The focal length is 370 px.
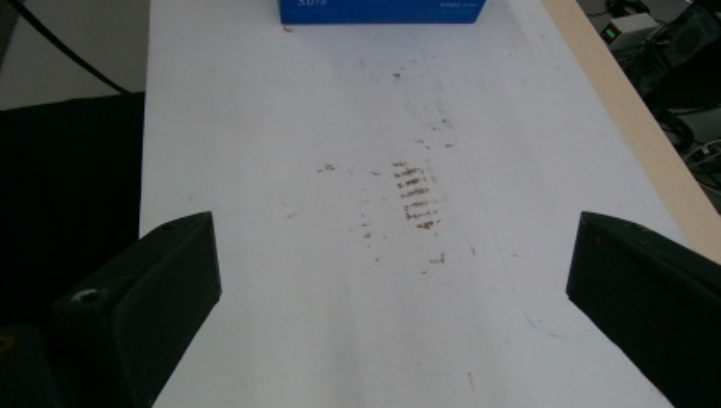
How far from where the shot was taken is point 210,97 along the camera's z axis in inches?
14.37

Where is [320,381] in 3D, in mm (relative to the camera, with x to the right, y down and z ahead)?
(-29, 130, 269)

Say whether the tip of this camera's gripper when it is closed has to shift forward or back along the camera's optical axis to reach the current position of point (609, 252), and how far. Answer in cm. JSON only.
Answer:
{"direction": "back", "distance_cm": 3.2}

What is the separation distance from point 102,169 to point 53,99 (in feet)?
3.099

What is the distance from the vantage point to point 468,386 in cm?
28.1

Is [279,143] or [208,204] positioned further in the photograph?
[279,143]

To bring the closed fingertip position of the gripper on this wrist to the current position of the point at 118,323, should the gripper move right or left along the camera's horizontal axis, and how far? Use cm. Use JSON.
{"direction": "left", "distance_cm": 4.6}

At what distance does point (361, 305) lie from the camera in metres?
0.297

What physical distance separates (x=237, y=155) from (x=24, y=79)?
1.256 meters

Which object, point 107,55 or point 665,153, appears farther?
point 107,55

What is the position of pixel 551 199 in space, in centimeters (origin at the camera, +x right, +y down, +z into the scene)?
(19.1, -0.4, 36.7)

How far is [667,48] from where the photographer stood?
1276 mm

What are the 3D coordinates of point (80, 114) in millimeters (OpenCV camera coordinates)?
(-347, -110, 456)

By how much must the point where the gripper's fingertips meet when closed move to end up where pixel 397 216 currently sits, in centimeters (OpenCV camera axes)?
(2.5, 0.6, 22.3)

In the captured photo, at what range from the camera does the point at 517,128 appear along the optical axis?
0.403 metres

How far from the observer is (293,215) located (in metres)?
0.323

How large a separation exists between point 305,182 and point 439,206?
127mm

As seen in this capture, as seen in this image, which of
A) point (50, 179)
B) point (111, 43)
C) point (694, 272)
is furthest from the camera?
point (111, 43)

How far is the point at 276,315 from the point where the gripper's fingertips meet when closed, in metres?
0.204

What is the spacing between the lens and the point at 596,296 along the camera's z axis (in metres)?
0.086

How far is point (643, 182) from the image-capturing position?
0.394 metres

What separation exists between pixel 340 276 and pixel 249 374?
99 millimetres

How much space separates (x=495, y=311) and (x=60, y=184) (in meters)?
0.483

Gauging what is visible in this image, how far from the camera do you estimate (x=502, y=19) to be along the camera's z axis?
484 millimetres

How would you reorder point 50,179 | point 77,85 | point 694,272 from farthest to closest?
point 77,85 → point 50,179 → point 694,272

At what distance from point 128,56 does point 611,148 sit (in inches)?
54.49

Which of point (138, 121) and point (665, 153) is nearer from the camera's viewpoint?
point (665, 153)
